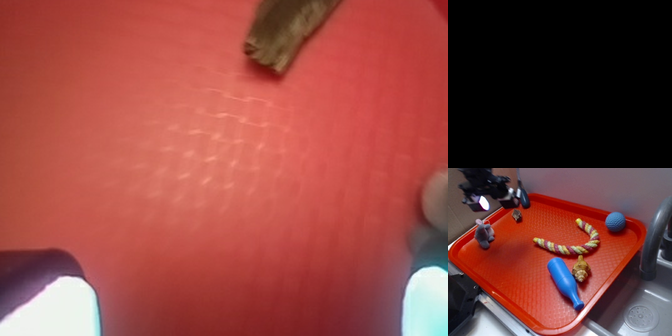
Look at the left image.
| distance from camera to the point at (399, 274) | 6 inches |
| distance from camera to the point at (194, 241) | 6 inches |
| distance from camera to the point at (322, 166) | 6 inches |
